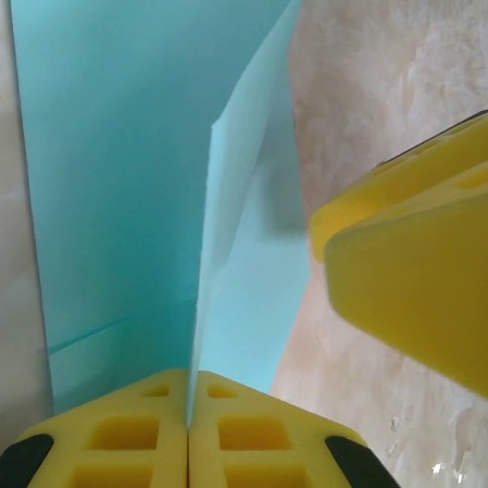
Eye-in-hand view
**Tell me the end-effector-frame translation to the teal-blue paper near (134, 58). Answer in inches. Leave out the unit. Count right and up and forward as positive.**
-0.5, +2.6, +1.6

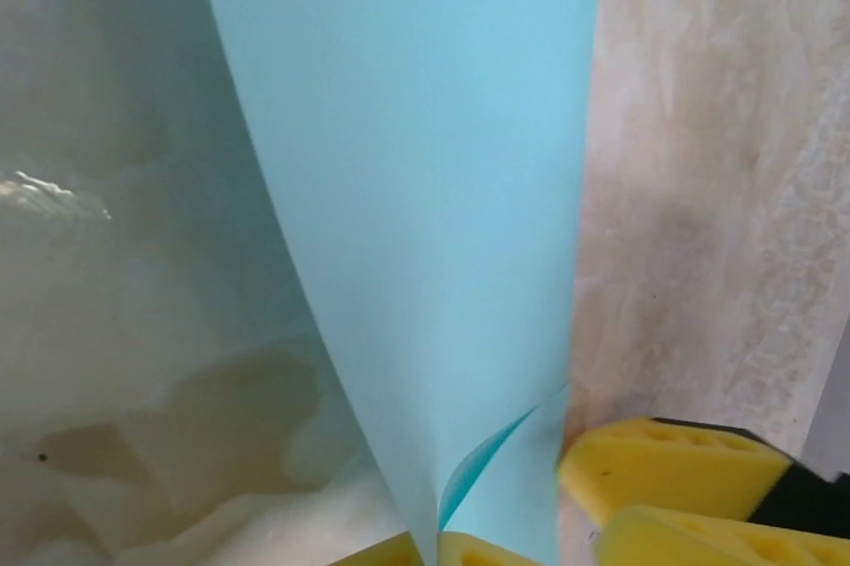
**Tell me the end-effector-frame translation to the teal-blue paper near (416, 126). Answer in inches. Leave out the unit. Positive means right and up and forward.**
-0.2, +2.5, +1.2

